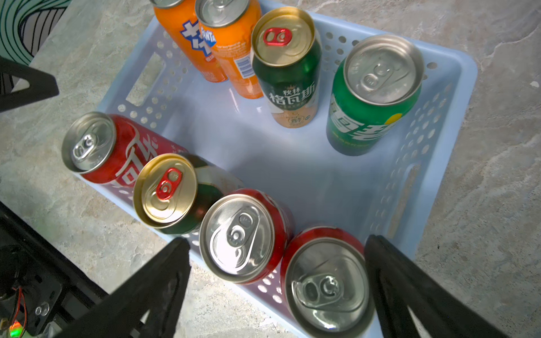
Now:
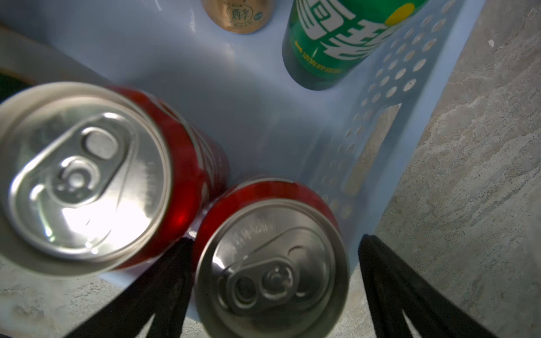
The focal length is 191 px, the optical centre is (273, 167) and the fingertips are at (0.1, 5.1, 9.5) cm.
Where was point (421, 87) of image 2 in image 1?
[432, 154]
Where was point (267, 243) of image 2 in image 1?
[321, 264]
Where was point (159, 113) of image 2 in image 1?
[269, 205]
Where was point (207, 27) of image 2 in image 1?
[275, 127]
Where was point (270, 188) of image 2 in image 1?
[320, 232]
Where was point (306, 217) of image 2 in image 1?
[343, 248]
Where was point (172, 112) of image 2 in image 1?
[272, 201]
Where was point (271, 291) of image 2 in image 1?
[327, 294]
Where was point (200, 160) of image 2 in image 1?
[284, 226]
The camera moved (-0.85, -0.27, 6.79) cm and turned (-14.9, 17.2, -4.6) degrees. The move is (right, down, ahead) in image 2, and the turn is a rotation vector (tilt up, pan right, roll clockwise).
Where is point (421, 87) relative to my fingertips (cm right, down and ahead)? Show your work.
Match in image 1: (432, 154)
Lens distortion: small
With the camera's turn undone = (432, 154) rotated by (14.9, -17.2, 4.6) degrees = (359, 118)
Shift in x = 359 - 421 = -62 px
Pixels from centre = 359 - 273 = 86 px
Depth = (focal length * move right - pixels from centre * move ahead) / shift = (191 * (-0.85) - 86 * 6.79) / (-62) = (-162.35 - 583.94) / (-62) = -746.29 / (-62) = 12.0 cm
Right of the camera ~ 9.3 cm
Down from the camera ~ -4.7 cm
Offset = (right, down, depth) - fingertips = (9.3, -4.7, 12.0) - (0.1, 5.1, 9.5) = (9.2, -9.8, 2.5) cm
Between the fingers? no
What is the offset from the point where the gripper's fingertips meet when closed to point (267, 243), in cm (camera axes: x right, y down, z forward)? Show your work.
Match in image 1: (321, 264)
Lens distortion: small, but non-square pixels can throw off triangulation
Depth by eye ~ 7.7 cm
Right of the camera ~ -0.3 cm
Down from the camera ~ 2.9 cm
Offset = (right, down, depth) - fingertips = (-0.3, 2.9, 7.7) - (0.1, 5.1, 9.5) = (-0.4, -2.2, -1.8) cm
Between the fingers? no
